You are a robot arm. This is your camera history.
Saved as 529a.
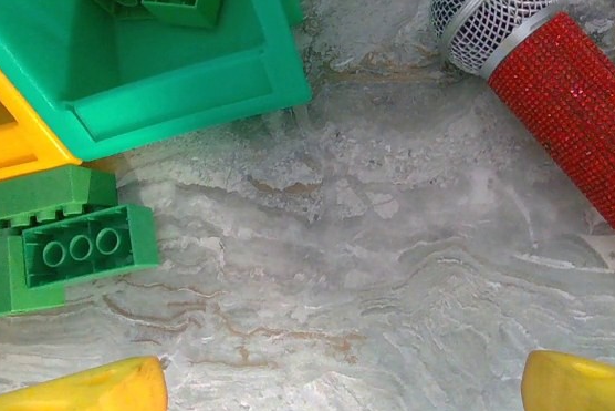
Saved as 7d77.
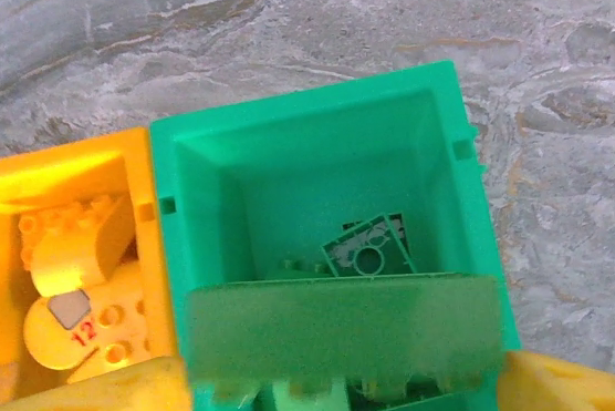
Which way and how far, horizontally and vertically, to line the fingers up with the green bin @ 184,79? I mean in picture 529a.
Move 2.7 inches left and 1.7 inches up to align with the green bin @ 184,79.
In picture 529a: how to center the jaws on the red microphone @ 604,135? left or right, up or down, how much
3.8 inches right and 1.2 inches up, roughly.
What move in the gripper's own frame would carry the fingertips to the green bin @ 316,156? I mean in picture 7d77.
0.5 inches left, 0.3 inches up and 5.2 inches forward in the gripper frame.
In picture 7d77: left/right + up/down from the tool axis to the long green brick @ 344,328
0.0 inches left and 0.8 inches up should do it.
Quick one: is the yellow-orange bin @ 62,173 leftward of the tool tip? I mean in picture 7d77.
Yep
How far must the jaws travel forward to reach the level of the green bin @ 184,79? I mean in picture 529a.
Around 4.9 inches forward.
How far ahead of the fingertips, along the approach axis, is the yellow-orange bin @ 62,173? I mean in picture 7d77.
That'd be 3.9 inches.
